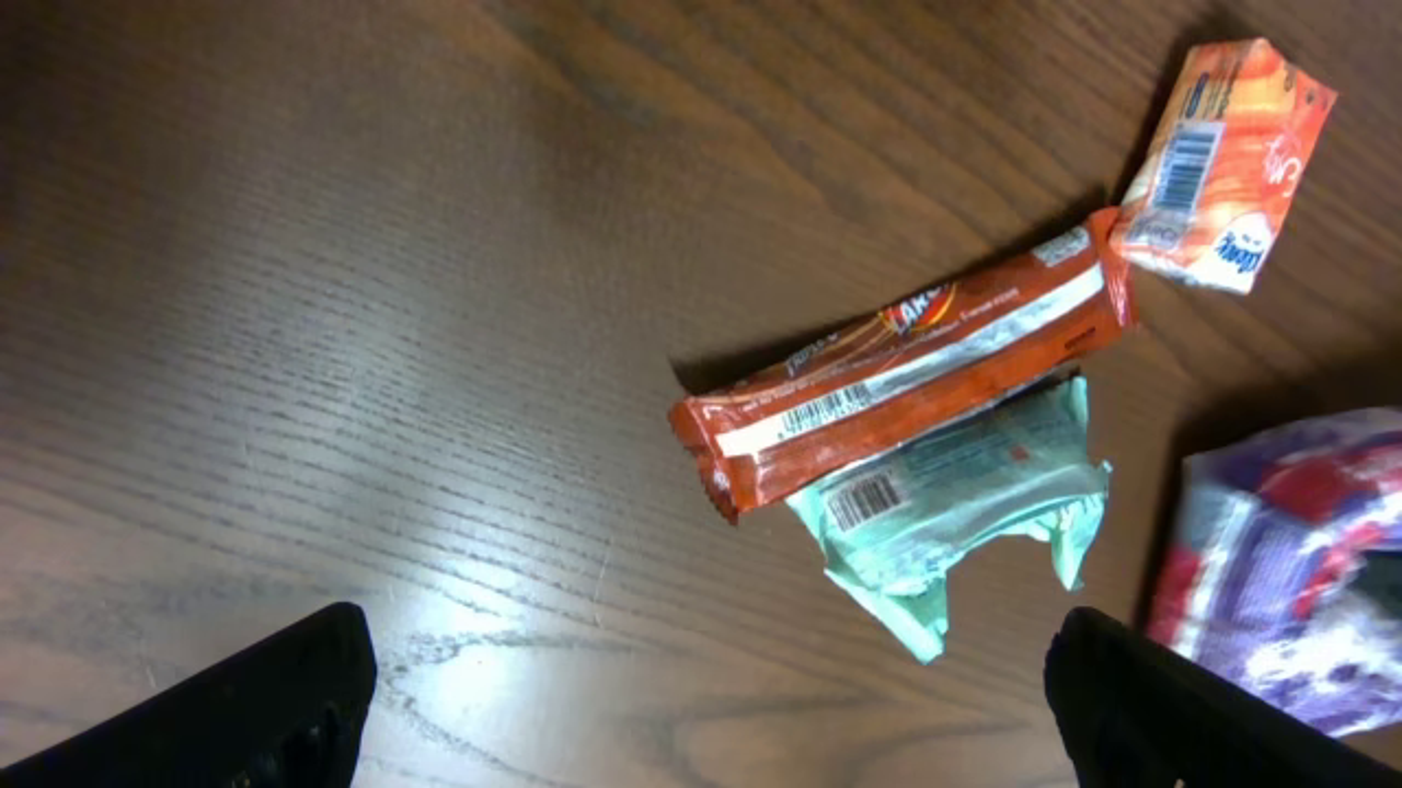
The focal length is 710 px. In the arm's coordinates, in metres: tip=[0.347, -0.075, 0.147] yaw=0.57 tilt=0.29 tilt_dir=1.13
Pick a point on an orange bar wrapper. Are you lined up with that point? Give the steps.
Orange bar wrapper: pixel (1214, 184)
Spot straight below the gripper: (589, 361)
Error right in the picture ≈ 0.201 m
Error up in the picture ≈ 0.060 m
Picture right, in the arm's axes = (cos(yaw), sin(yaw)) = (cos(0.57), sin(0.57)) = (0.842, 0.540)
Picture up, in the arm's axes = (-sin(yaw), cos(yaw)) = (-0.540, 0.842)
Move = error right × picture right + error up × picture up = 0.201 × (0.842, 0.540) + 0.060 × (-0.540, 0.842) = (0.137, 0.159) m
New position = tip + move = (0.347, -0.075) + (0.137, 0.159) = (0.484, 0.084) m
Length of the move = √(0.137² + 0.159²) = 0.210 m
Lined up (within 0.02 m)? 0.210 ≥ 0.02, so no
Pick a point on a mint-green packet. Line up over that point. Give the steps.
Mint-green packet: pixel (995, 478)
Spot straight below the gripper: (589, 361)
Error right in the picture ≈ 0.133 m
Error up in the picture ≈ -0.038 m
Picture right, in the arm's axes = (cos(yaw), sin(yaw)) = (cos(0.57), sin(0.57)) = (0.842, 0.540)
Picture up, in the arm's axes = (-sin(yaw), cos(yaw)) = (-0.540, 0.842)
Move = error right × picture right + error up × picture up = 0.133 × (0.842, 0.540) + (-0.038) × (-0.540, 0.842) = (0.133, 0.040) m
New position = tip + move = (0.347, -0.075) + (0.133, 0.040) = (0.480, -0.035) m
Length of the move = √(0.133² + 0.040²) = 0.139 m
Lined up already (within 0.02 m)? 0.139 ≥ 0.02, so no
